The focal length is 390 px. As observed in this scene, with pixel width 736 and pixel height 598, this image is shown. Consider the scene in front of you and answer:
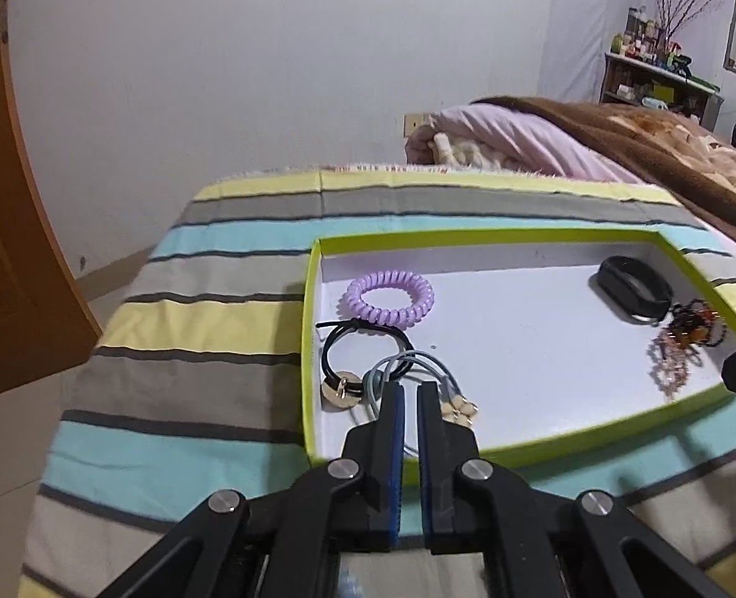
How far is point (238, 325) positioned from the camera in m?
0.229

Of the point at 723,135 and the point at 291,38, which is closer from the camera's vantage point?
the point at 291,38

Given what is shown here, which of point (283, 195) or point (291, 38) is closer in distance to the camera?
point (283, 195)

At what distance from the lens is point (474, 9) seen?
45.59 inches

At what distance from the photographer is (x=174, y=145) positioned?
0.981m

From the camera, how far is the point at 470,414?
17.0 cm

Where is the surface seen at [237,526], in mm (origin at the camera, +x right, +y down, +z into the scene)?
(-26, 42, 60)

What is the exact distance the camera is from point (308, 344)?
0.177 meters

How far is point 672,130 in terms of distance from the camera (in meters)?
0.833

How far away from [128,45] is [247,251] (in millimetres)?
968

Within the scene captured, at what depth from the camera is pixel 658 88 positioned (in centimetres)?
161.3

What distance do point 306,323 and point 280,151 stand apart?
1137mm

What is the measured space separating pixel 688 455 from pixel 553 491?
0.090 metres

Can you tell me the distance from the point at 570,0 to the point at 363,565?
2.240 metres

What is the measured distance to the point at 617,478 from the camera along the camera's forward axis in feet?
0.469

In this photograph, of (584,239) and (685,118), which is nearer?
(584,239)

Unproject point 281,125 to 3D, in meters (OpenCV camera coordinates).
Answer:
(-0.288, -0.549, 1.126)

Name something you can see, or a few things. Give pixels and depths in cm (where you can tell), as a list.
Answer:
- black band (634, 287)
- gold disc (340, 392): 18.4 cm
- green-rimmed white tray (310, 356): 17.3 cm
- purple coil tie (388, 291)
- flower charm (459, 412)
